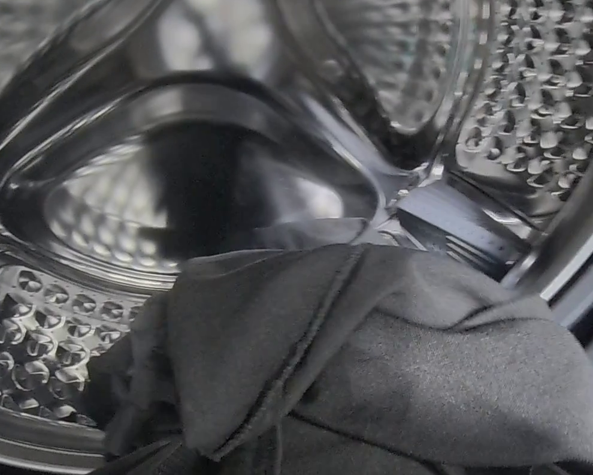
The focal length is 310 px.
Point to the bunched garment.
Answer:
(358, 385)

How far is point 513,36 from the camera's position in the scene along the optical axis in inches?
8.53

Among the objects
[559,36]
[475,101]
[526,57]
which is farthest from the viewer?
[475,101]

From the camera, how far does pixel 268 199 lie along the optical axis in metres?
0.307

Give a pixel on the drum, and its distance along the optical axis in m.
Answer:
(121,62), 0.194 m

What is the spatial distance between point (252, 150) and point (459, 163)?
0.691ft

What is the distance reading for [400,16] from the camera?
9.57 inches

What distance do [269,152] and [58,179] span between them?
7.34 inches

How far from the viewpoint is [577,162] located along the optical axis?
0.182 m

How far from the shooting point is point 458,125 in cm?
29.7

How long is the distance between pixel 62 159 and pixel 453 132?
0.368 metres

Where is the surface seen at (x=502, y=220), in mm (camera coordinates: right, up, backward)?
(178, 19, -236)

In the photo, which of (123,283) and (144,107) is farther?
(123,283)

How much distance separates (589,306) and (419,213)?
192 millimetres

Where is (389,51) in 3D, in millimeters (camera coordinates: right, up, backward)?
(79, 172, -257)

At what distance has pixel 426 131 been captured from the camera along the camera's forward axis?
309 millimetres

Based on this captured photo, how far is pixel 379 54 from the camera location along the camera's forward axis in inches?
10.07

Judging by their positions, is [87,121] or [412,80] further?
[412,80]

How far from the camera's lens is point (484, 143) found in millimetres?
270
